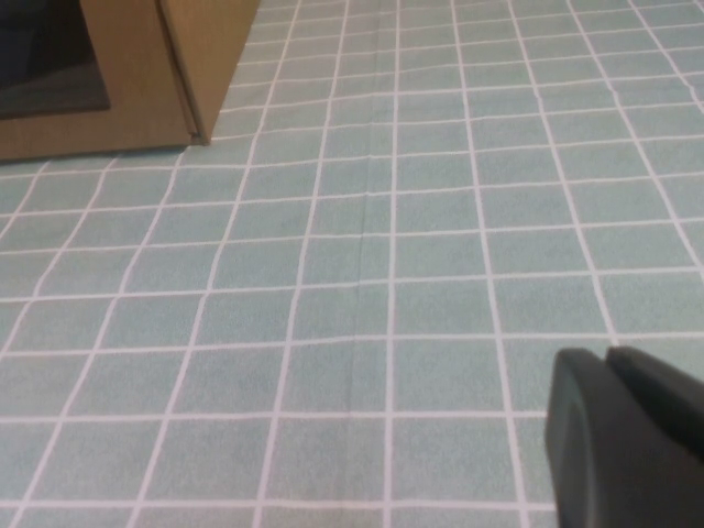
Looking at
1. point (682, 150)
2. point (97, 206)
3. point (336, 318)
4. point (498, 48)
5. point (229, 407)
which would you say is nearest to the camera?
point (229, 407)

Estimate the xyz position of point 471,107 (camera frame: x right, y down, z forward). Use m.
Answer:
(0.084, -0.108, 0.438)

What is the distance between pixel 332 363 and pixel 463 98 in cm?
23.9

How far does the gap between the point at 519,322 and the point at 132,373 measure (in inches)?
6.86

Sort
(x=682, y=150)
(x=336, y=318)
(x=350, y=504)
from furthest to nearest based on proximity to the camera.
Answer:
(x=682, y=150), (x=336, y=318), (x=350, y=504)

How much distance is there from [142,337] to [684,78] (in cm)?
36.9

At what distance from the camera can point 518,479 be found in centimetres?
23.8

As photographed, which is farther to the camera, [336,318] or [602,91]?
[602,91]

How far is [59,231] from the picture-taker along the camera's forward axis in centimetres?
39.4

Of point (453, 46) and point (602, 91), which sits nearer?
point (602, 91)

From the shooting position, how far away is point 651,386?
0.092 m

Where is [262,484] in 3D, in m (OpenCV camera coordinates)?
(-0.030, 0.080, 0.250)

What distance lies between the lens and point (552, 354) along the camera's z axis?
277 mm

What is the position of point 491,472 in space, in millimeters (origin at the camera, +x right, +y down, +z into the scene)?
(53, 73, 241)

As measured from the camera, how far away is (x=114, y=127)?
434mm

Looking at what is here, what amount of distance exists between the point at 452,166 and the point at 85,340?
222mm

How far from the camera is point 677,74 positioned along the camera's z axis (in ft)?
1.429

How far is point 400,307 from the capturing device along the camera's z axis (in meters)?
0.309

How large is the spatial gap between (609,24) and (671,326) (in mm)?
312

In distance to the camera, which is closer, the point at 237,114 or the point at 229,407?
the point at 229,407

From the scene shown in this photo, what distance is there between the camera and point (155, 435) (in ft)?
0.900

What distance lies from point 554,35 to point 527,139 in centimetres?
14.6

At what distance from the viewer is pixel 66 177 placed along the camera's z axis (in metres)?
0.439
